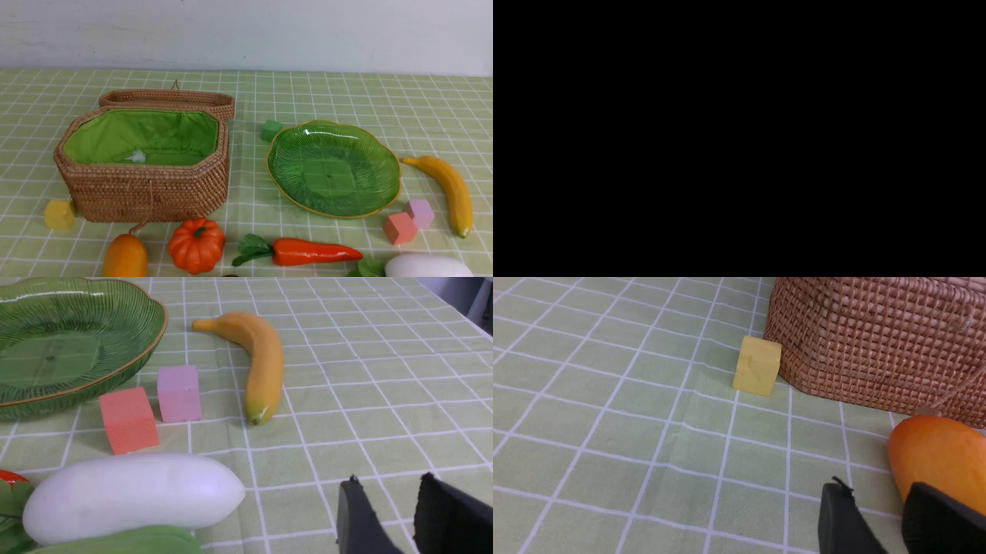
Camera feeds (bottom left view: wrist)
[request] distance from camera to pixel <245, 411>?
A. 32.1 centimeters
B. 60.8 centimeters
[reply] A.
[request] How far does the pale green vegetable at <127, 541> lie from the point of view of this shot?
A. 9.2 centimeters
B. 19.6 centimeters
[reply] B.
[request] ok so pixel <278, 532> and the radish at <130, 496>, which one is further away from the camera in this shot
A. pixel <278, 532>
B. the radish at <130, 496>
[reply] A.
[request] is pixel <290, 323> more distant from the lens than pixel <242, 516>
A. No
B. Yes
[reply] B.
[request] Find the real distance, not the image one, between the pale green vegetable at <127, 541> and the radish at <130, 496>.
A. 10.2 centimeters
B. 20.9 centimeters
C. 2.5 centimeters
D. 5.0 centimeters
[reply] C.
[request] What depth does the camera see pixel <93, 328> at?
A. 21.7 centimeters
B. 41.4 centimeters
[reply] B.
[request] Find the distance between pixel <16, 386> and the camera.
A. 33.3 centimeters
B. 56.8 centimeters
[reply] A.
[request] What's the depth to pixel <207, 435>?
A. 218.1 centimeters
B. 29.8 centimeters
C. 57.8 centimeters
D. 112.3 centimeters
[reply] B.
